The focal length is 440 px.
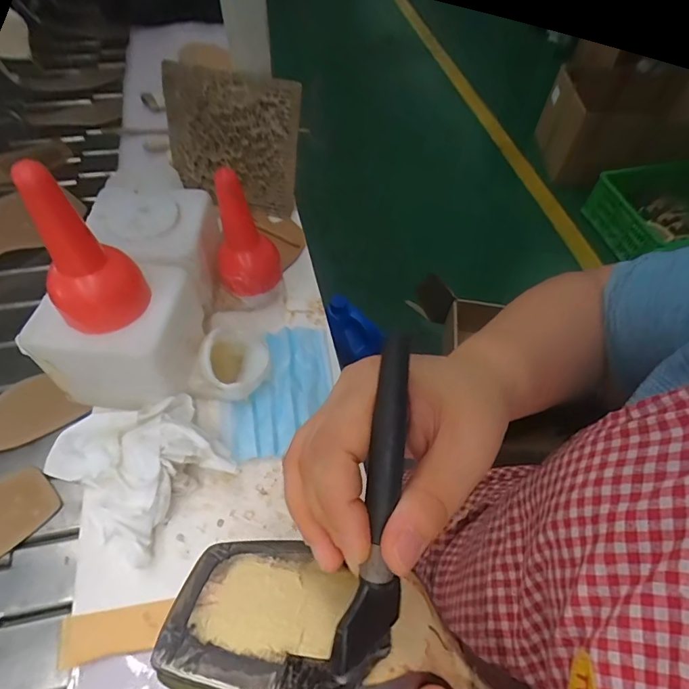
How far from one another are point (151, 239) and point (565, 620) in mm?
436

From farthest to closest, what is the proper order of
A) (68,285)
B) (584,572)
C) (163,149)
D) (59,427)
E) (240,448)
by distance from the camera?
(163,149), (59,427), (240,448), (68,285), (584,572)

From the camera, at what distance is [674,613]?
0.185 m

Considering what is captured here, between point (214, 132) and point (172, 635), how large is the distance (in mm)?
551

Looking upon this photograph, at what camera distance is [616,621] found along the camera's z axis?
0.198 metres

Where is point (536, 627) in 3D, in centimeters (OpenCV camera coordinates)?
(11.6, 17.1, 26.7)

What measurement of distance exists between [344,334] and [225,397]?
0.672m

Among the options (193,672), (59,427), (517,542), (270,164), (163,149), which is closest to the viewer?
(193,672)

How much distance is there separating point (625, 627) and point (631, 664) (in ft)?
0.045

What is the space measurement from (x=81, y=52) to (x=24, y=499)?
923mm

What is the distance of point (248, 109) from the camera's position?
53.7cm

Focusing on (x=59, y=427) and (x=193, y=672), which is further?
(x=59, y=427)

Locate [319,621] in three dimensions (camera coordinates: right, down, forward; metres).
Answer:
(-0.011, 0.121, 0.192)

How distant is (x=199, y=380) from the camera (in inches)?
17.56

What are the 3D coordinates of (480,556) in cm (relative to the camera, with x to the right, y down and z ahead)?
(10.2, 16.0, 33.3)

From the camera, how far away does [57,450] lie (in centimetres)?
39.4

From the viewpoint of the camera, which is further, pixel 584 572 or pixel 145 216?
pixel 145 216

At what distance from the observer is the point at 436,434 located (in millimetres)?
192

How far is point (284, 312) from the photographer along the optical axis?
1.731 ft

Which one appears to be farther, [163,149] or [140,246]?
[163,149]

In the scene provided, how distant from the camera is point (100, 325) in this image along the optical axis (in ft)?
1.202

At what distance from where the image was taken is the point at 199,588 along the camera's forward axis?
7.85 inches

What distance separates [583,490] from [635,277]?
163mm
